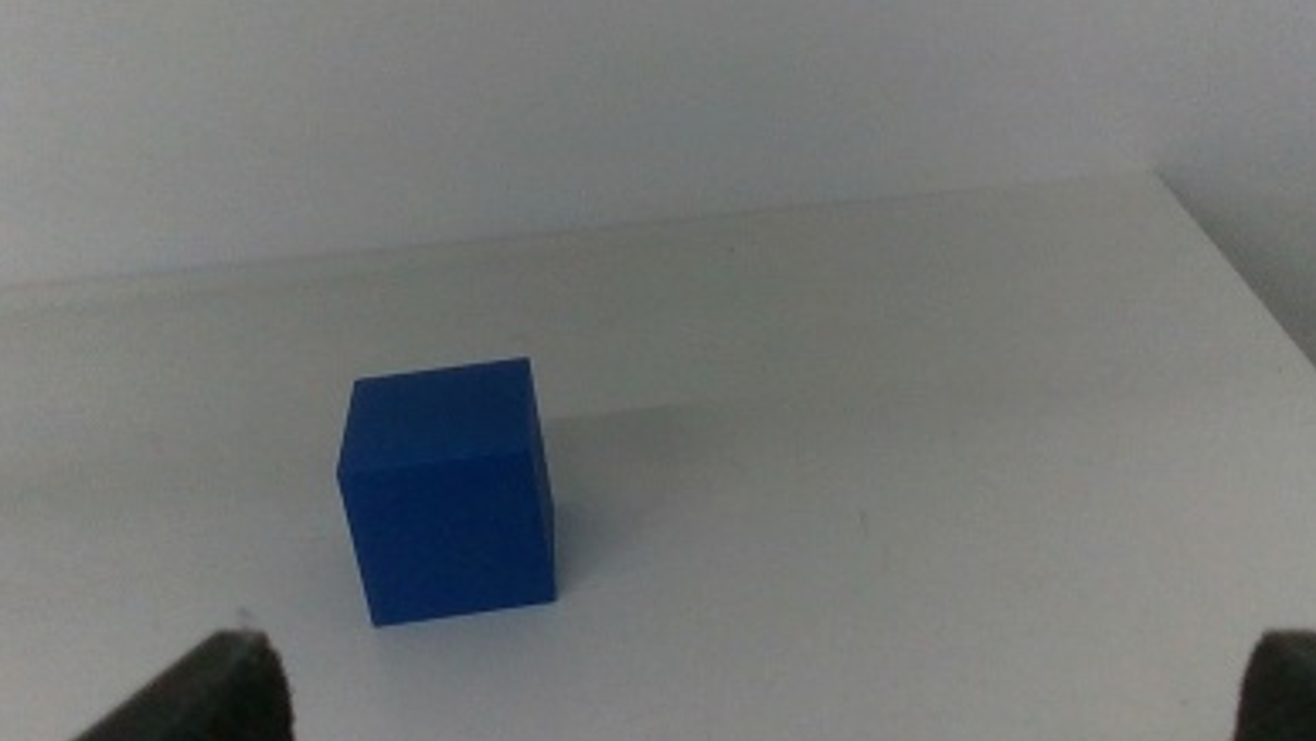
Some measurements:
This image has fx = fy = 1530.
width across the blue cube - 5 cm
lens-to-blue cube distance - 40 cm
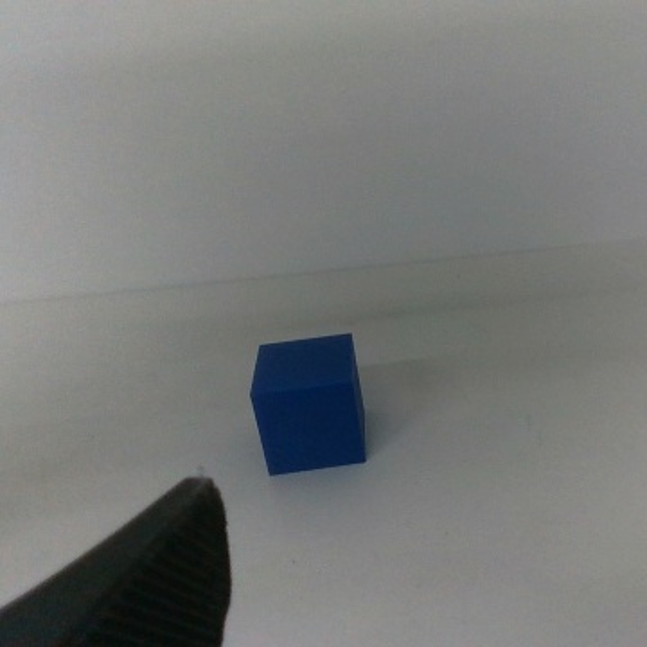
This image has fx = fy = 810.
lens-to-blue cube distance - 40 cm
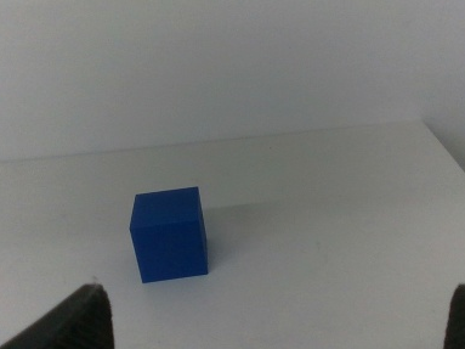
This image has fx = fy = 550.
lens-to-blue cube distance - 39 cm
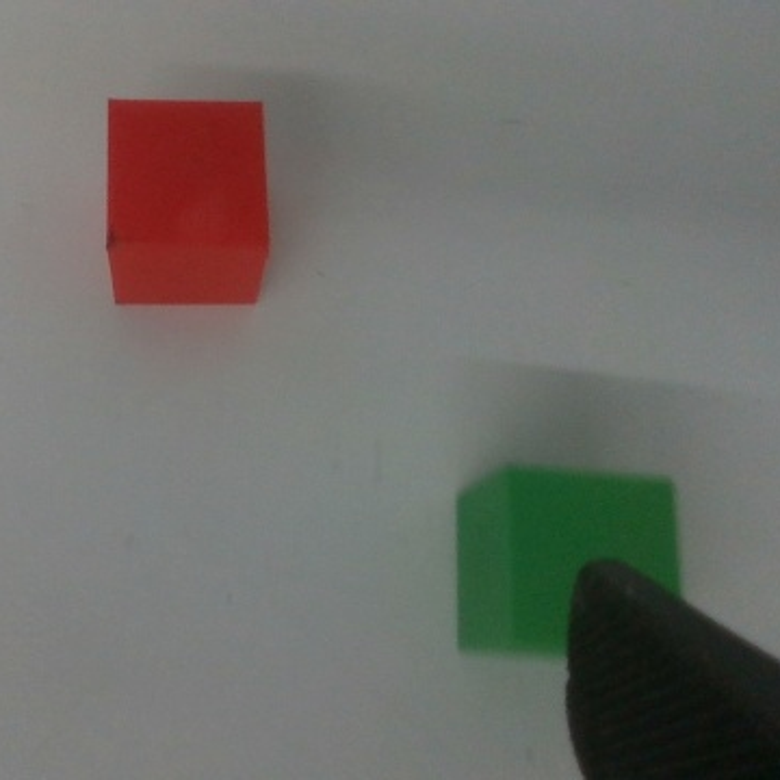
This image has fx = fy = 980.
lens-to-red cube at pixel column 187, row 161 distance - 29 cm
